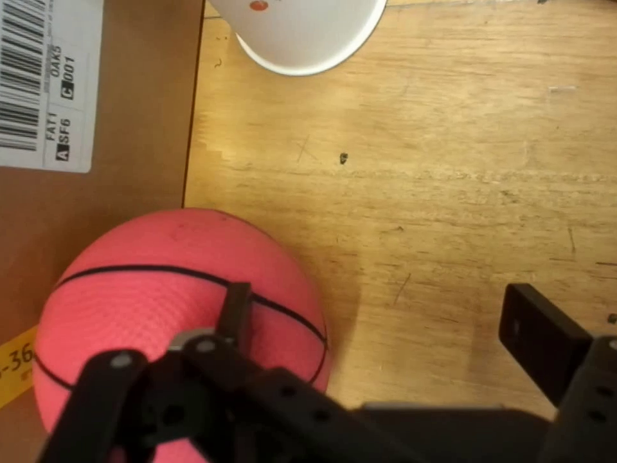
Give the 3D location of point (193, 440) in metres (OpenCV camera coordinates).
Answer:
(-0.028, 0.052, 0.115)

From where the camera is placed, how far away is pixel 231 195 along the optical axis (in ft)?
0.903

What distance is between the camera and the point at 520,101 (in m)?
0.223

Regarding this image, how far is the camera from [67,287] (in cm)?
16.3

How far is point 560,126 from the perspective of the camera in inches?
8.58

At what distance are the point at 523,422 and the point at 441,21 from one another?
0.649ft

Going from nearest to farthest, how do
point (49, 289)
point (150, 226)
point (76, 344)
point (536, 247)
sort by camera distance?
point (76, 344) → point (150, 226) → point (49, 289) → point (536, 247)

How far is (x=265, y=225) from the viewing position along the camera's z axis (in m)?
0.269

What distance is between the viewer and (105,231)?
0.732ft

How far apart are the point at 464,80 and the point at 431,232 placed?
7.5cm

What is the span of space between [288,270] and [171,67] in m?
0.144

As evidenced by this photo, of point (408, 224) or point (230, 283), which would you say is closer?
point (230, 283)

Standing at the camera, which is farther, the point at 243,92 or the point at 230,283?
the point at 243,92

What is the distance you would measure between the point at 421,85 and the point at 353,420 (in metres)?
0.193

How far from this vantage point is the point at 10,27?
6.42 inches

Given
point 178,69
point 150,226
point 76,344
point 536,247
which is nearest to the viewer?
point 76,344

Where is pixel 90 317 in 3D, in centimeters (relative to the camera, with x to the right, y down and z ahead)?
(-7.2, 2.8, 15.2)

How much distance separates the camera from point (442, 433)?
9.0cm

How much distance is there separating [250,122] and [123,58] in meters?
0.076

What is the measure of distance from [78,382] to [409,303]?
0.579ft

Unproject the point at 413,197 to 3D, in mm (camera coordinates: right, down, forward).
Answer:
(53, -17, 241)

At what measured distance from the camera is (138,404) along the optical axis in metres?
0.100
